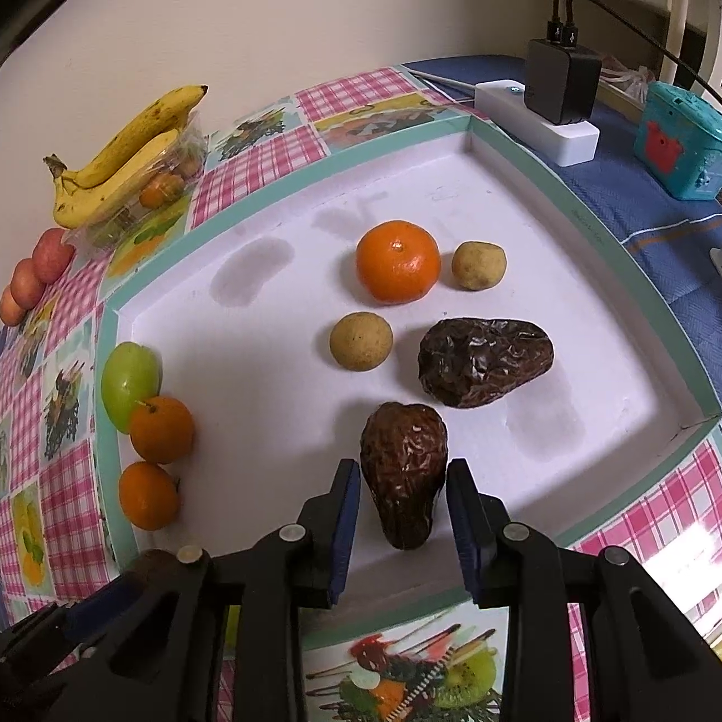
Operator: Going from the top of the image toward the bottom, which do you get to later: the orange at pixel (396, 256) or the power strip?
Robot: The orange
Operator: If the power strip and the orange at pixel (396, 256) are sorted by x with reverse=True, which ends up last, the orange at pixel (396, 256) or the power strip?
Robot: The orange
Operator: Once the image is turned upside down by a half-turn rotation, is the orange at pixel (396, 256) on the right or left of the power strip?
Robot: Right
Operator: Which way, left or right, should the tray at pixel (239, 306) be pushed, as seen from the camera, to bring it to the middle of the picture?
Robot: Right
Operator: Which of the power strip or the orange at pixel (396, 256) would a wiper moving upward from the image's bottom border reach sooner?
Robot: The orange
